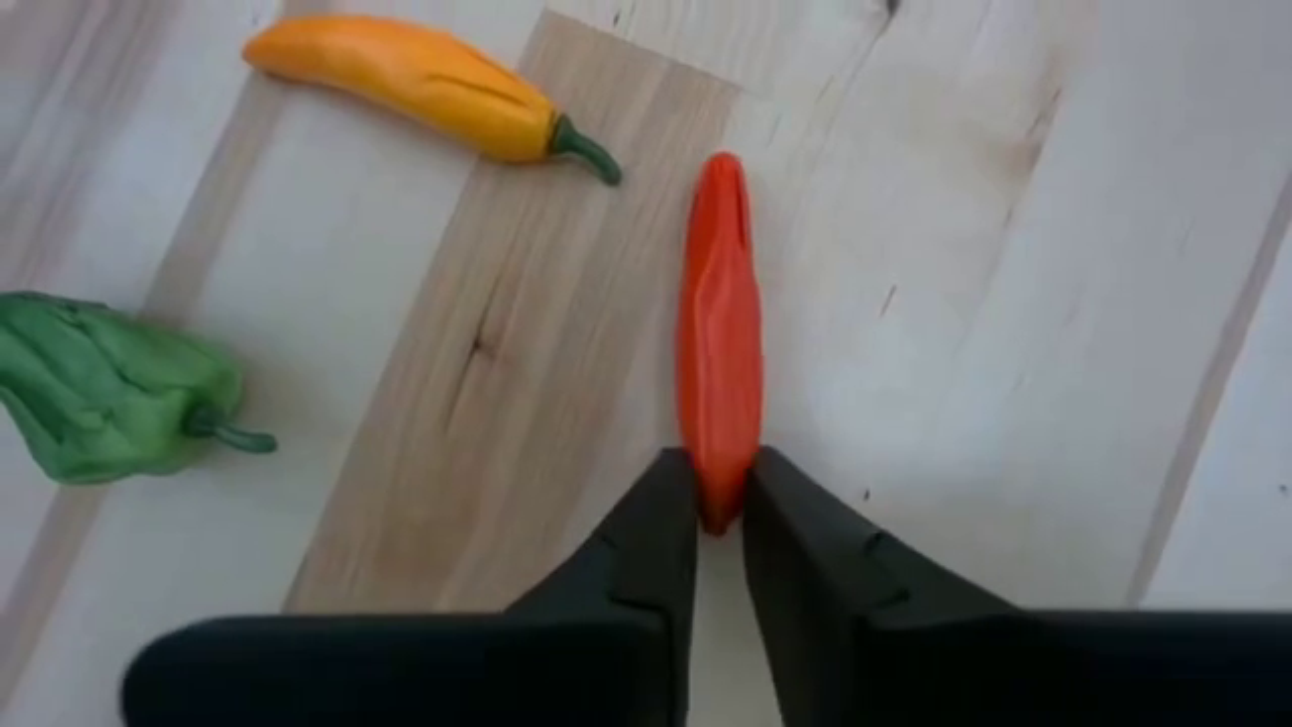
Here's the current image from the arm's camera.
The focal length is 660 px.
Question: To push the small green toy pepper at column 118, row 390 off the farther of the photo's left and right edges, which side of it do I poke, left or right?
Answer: left

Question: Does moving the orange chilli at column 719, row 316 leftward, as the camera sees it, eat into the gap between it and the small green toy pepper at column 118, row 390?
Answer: yes

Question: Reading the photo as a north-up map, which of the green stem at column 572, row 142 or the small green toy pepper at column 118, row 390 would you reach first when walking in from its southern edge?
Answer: the small green toy pepper

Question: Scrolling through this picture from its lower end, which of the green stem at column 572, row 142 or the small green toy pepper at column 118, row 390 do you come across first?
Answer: the small green toy pepper

